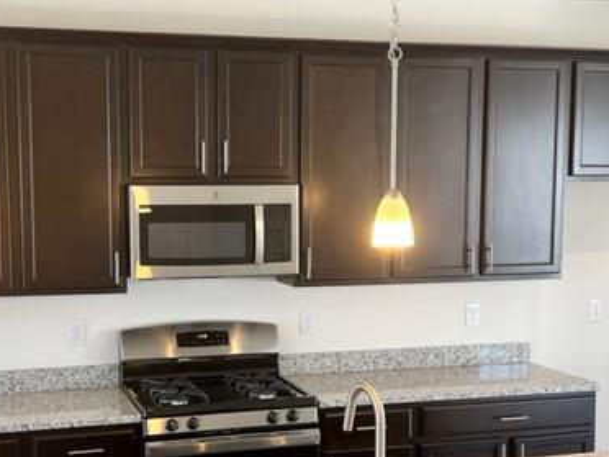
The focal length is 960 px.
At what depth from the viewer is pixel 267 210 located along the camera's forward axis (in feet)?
12.9

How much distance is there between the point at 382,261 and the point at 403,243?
1.58m

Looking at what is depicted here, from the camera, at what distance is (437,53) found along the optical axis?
4166 mm

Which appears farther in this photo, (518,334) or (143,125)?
(518,334)

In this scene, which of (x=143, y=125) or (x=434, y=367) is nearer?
(x=143, y=125)

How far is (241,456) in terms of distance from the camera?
12.1 feet

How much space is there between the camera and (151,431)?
3.56 metres

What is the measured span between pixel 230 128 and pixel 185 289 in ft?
2.50

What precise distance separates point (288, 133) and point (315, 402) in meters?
1.10

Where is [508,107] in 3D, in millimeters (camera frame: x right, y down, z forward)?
(893, -529, 4294)

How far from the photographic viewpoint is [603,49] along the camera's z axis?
4448 mm

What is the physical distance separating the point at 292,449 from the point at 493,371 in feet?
3.94

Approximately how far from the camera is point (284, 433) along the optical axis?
374 centimetres

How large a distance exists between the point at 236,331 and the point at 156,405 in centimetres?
68

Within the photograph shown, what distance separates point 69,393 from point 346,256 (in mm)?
1300

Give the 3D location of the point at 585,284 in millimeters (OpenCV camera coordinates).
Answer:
(1406, 281, 4862)

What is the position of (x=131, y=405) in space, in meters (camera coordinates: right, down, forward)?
(-0.68, 0.69, 3.71)

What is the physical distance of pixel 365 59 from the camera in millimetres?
4081

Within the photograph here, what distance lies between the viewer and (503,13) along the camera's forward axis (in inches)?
181

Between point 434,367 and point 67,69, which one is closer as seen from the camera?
point 67,69

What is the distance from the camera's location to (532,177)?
4.35m
